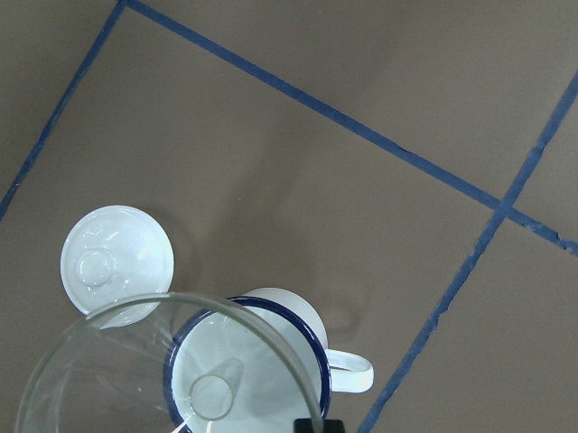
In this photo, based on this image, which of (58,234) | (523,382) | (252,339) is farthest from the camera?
(58,234)

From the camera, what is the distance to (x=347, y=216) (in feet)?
1.196

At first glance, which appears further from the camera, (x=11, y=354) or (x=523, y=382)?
(x=11, y=354)

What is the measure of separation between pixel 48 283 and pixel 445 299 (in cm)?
36.4

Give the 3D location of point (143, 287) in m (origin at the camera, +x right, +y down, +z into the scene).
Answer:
(-0.129, 0.061, 0.371)

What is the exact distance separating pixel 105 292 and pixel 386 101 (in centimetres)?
30.0

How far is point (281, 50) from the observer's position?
379 millimetres

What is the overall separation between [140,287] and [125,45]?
229mm

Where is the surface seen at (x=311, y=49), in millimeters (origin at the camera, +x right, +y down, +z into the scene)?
(20, -152, 375)

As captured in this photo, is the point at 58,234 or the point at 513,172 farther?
the point at 58,234

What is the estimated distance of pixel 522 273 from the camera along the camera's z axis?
0.343 metres

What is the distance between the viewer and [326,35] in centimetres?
37.4

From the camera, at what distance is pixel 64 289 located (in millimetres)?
397

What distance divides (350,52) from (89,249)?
0.289 meters

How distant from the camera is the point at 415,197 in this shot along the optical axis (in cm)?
35.7

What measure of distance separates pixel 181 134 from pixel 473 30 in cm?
27.2

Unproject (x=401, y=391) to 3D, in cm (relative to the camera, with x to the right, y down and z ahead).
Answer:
(9.5, 14.6, 35.4)

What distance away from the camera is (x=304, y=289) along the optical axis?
36.7 centimetres

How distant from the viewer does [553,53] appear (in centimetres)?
34.7

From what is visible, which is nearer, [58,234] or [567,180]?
[567,180]

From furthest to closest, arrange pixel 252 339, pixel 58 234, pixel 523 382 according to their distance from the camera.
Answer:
pixel 58 234 → pixel 523 382 → pixel 252 339

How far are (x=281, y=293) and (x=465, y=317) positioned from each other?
6.09 inches

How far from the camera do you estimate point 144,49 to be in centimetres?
39.6
